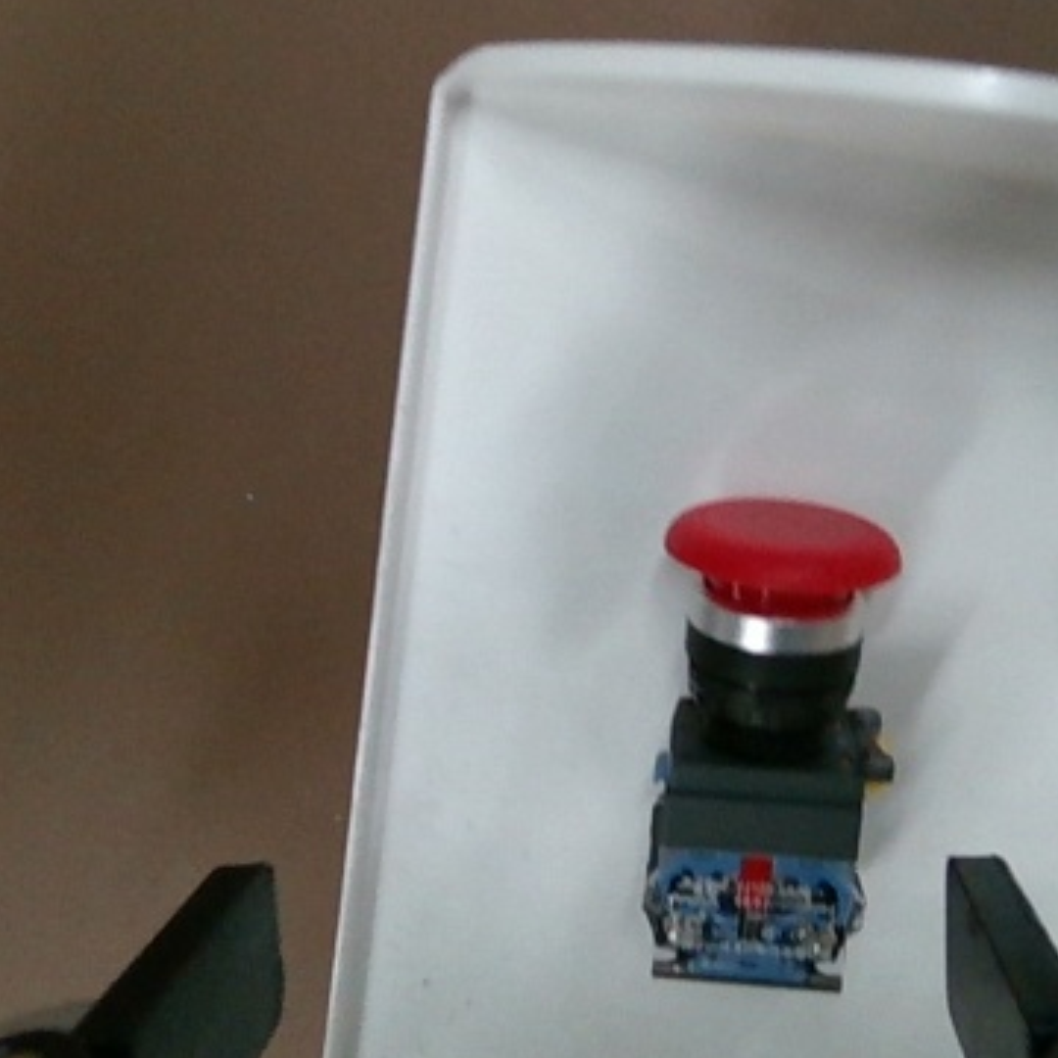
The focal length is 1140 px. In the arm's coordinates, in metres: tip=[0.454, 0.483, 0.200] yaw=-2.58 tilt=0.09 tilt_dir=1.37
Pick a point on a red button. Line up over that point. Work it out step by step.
Red button: pixel (771, 742)
Spot straight below the gripper: (655, 691)
Error right in the image ≈ 0.023 m
Error up in the image ≈ -0.003 m
Image right, in the arm's axes = (cos(yaw), sin(yaw)) = (cos(-2.58), sin(-2.58)) = (-0.846, -0.533)
Image up, in the arm's axes = (-sin(yaw), cos(yaw)) = (0.533, -0.846)
Move = error right · image right + error up · image up = 0.023 · (-0.846, -0.533) + (-0.003) · (0.533, -0.846) = (-0.021, -0.010) m
Goal = tip + move = (0.454, 0.483) + (-0.021, -0.010) = (0.433, 0.473) m
Length of the move = √((-0.021)² + (-0.010)²) = 0.023 m
Lined up to begin with (within 0.02 m)? 0.023 ≥ 0.02, so no
